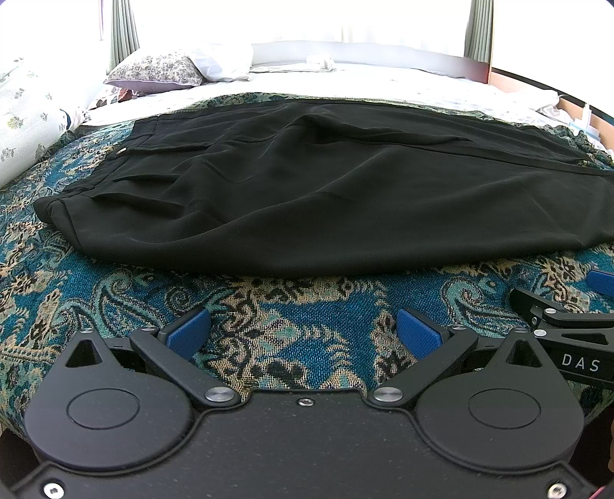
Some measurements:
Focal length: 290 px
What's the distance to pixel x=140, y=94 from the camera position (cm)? About 93.1 centimetres.
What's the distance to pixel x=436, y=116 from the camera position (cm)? About 46.7 centimetres.
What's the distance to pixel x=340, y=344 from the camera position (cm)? About 13.5 centimetres.
